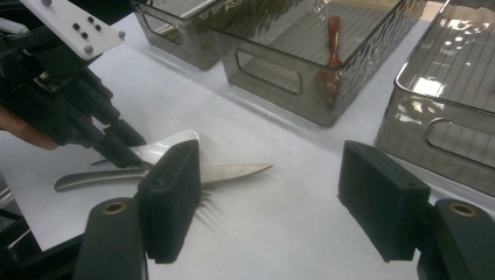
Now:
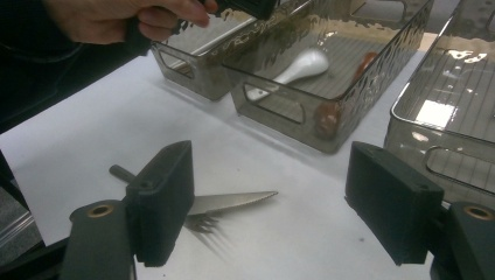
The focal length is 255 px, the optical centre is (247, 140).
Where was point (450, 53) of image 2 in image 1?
[451, 23]
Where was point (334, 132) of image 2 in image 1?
[332, 104]
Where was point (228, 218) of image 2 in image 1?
[220, 191]
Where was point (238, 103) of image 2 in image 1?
[230, 72]
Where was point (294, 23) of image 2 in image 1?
out of view
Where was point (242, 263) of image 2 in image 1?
[235, 237]
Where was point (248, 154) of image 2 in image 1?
[240, 126]
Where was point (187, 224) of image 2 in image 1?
hidden
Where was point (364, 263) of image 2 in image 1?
[359, 236]
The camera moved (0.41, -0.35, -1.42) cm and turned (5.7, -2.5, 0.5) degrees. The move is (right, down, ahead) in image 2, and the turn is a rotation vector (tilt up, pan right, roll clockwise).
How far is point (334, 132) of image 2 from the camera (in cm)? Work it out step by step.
Match in image 1: (332, 104)
Lens distortion: small
Without the rotation = (332, 104) rotated by (-5.7, 2.5, -0.5) degrees = (343, 128)
Disparity in x = 343 - 334 = 9 px, too small to triangulate
Estimated depth ≈ 24.9 cm
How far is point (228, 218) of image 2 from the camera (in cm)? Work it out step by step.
Match in image 1: (220, 191)
Lens distortion: small
Without the rotation = (220, 191) rotated by (-5.7, 2.5, -0.5) degrees = (231, 218)
Disparity in x = 231 - 228 = 3 px, too small to triangulate
Estimated depth ≈ 24.7 cm
